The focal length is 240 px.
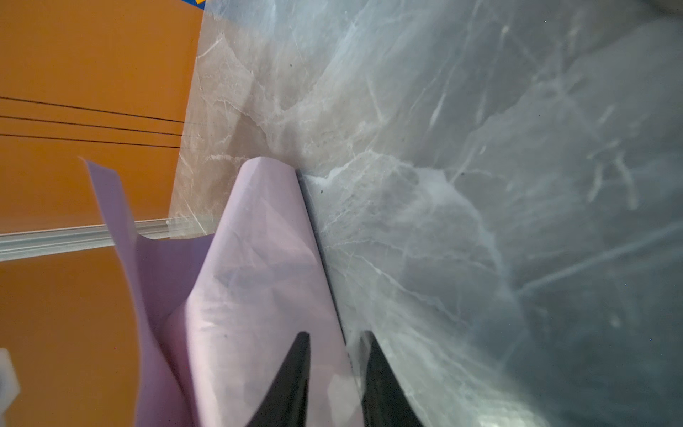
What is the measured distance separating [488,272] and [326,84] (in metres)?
0.119

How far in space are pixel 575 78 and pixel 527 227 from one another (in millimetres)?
40

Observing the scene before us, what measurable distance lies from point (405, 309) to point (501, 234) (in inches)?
2.03

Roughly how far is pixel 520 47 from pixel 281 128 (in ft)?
0.471

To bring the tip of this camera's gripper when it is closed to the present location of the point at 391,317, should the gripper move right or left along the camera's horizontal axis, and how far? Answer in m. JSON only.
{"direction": "right", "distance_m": 0.029}

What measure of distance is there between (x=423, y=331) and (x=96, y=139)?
1.894 feet

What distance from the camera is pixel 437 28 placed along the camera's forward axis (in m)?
0.090

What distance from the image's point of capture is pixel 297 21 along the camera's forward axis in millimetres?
156

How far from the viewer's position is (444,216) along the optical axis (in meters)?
0.093

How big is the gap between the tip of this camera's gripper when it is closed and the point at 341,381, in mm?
54

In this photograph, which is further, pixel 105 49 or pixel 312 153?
pixel 105 49

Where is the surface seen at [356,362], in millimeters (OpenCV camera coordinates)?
(13, 83, 136)

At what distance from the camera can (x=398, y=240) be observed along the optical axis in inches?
4.31

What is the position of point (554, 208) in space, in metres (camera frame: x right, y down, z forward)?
(0.064, 0.001, 0.069)

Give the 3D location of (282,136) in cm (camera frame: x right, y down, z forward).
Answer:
(-3.9, -4.9, 18.0)

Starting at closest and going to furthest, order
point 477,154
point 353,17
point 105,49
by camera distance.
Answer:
point 477,154
point 353,17
point 105,49

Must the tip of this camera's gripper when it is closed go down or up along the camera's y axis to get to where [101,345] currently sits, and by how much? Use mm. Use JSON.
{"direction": "down", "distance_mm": 254}

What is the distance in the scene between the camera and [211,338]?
10.0cm

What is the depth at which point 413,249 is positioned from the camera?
0.104 m

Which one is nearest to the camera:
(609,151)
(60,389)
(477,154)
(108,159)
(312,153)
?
(609,151)

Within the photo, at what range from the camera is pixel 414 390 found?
109 mm

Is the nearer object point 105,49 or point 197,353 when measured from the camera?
point 197,353

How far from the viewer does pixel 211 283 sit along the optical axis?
0.347 ft

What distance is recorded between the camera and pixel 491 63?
0.078 m

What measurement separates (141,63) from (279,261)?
0.396m

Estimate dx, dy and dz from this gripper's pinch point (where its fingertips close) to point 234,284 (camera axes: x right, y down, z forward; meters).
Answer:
(-0.045, -0.017, 0.016)

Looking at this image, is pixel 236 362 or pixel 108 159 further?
pixel 108 159
